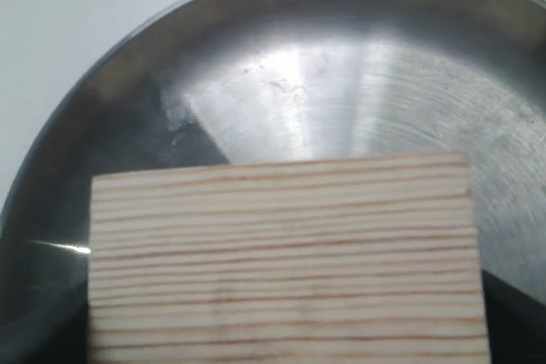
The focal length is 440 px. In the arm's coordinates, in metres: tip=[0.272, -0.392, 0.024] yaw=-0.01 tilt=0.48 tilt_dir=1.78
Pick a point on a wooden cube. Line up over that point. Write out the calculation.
Wooden cube: pixel (288, 297)
Going straight down, the gripper lands at: (292, 313)
Offset right in the image ≈ 0.003 m
Offset up in the image ≈ 0.008 m
Image right, in the arm's axes = (cos(yaw), sin(yaw)) = (cos(-0.01), sin(-0.01)) = (1.000, -0.010)
Image up, in the arm's axes = (-sin(yaw), cos(yaw)) = (0.010, 1.000)
Move = offset right × image right + offset up × image up = 0.003 × (1.000, -0.010) + 0.008 × (0.010, 1.000) = (0.003, 0.008) m
New position = tip + move = (0.272, -0.392) + (0.003, 0.008) = (0.275, -0.384) m
Distance to move = √(0.003² + 0.008²) = 0.009 m
Lined up before moving (within 0.02 m)? 0.009 < 0.02, so yes
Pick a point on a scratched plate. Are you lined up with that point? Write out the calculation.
Scratched plate: pixel (360, 90)
Going straight down, the gripper lands at: (292, 313)
Offset right in the image ≈ 0.021 m
Offset up in the image ≈ 0.078 m
Image right, in the arm's axes = (cos(yaw), sin(yaw)) = (cos(-0.01), sin(-0.01)) = (1.000, -0.010)
Image up, in the arm's axes = (-sin(yaw), cos(yaw)) = (0.010, 1.000)
Move = offset right × image right + offset up × image up = 0.021 × (1.000, -0.010) + 0.078 × (0.010, 1.000) = (0.022, 0.078) m
New position = tip + move = (0.272, -0.392) + (0.022, 0.078) = (0.294, -0.314) m
Distance to move = √(0.022² + 0.078²) = 0.081 m
Lined up (within 0.02 m)? 0.081 ≥ 0.02, so no
